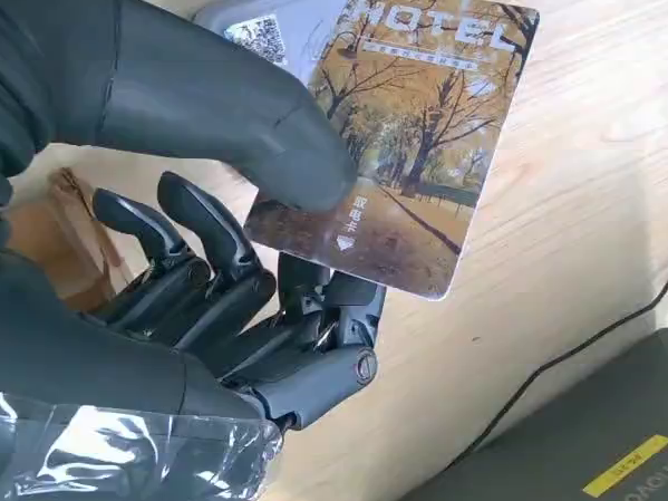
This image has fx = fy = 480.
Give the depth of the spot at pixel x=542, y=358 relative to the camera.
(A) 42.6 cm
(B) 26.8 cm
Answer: (A)
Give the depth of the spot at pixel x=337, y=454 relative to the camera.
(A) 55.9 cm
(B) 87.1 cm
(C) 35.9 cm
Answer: (C)
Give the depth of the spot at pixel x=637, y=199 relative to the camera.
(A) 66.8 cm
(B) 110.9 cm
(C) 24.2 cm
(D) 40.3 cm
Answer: (D)
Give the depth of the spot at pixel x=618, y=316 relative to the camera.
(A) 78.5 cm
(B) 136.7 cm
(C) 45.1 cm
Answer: (C)
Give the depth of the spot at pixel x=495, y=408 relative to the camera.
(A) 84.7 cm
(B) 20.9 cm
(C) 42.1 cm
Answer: (C)
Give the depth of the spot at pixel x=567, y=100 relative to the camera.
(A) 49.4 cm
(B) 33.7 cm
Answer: (B)
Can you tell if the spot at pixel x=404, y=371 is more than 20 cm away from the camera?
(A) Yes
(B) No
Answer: (A)
